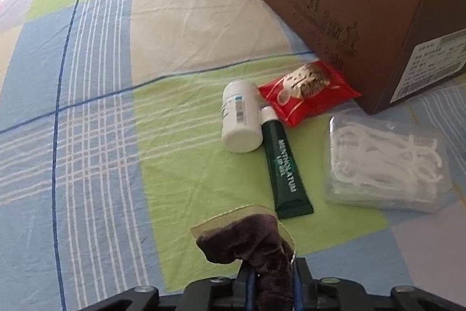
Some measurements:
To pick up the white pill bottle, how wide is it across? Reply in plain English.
Something like 2.6 cm.

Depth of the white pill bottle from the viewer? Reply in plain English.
Somewhere near 22.5 cm.

